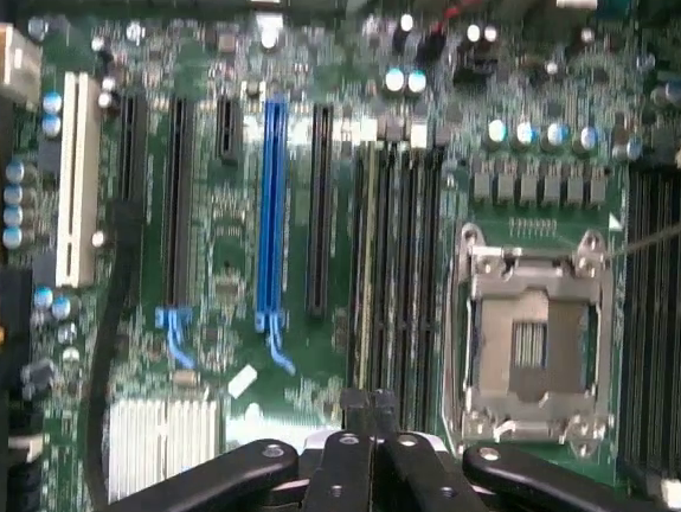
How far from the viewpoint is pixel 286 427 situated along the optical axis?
0.669 ft

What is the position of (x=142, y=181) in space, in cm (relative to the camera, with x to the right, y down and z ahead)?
(-8.6, -3.2, 20.0)

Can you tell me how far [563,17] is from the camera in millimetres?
193

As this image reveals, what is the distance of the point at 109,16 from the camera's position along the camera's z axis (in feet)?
0.661

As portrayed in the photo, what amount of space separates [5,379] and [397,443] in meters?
0.164

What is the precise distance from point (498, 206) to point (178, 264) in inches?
5.60

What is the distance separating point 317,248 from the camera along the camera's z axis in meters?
0.203

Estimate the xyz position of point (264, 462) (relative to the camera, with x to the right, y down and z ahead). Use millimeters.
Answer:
(-16, 43, 96)

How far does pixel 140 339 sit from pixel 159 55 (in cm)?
12.5

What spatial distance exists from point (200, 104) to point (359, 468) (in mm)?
168

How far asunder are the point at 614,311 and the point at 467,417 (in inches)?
3.27

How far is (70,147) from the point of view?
0.187 m

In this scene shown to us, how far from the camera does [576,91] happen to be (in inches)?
8.41

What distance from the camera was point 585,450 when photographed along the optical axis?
213mm

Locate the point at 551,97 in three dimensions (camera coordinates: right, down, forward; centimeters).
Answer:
(9.5, -7.2, 21.3)

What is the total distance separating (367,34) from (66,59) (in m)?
0.133

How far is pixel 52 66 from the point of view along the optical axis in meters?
0.199

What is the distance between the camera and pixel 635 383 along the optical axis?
0.211 meters
